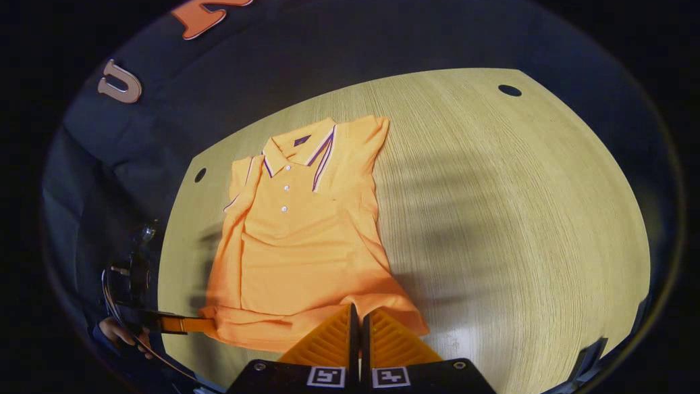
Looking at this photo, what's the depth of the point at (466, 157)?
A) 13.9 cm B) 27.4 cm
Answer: B
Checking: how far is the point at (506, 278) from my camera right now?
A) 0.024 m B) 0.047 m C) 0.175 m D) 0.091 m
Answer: C
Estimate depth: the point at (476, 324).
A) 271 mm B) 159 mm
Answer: B
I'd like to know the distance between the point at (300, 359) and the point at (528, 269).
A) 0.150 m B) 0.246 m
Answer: B
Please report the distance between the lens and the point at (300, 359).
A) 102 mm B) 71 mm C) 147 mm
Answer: B
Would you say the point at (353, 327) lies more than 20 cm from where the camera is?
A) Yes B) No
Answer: B
